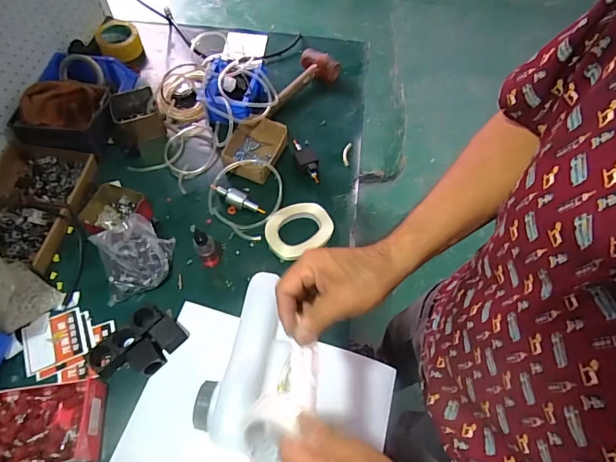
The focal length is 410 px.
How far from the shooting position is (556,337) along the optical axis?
257 mm

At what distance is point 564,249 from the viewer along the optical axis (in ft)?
0.836

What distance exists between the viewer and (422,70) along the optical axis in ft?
7.759

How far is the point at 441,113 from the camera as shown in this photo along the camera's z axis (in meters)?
2.185

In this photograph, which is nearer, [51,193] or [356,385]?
[356,385]

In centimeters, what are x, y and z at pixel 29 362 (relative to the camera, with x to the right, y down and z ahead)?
(-47.1, 22.2, 68.7)

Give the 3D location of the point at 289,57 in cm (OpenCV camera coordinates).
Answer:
(-4.9, -47.1, 111.4)

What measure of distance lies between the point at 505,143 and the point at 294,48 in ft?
2.760

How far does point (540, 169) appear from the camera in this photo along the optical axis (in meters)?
0.293

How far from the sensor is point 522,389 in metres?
0.292

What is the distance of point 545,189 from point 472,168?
0.154m

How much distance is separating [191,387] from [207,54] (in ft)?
2.723

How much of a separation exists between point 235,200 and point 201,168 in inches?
5.19

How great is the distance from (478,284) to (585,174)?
165 millimetres

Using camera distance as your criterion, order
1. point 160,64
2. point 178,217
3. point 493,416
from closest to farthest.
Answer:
point 493,416 < point 178,217 < point 160,64

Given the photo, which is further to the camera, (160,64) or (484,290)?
(160,64)

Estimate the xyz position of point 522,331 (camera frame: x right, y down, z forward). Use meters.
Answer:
(0.150, 0.070, 0.292)

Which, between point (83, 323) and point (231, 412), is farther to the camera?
point (83, 323)

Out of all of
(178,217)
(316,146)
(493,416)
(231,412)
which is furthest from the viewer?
(316,146)

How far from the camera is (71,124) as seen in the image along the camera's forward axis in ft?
2.837

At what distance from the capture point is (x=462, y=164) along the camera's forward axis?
439 millimetres

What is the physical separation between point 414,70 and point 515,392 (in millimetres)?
2342

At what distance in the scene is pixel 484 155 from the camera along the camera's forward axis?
1.417 ft
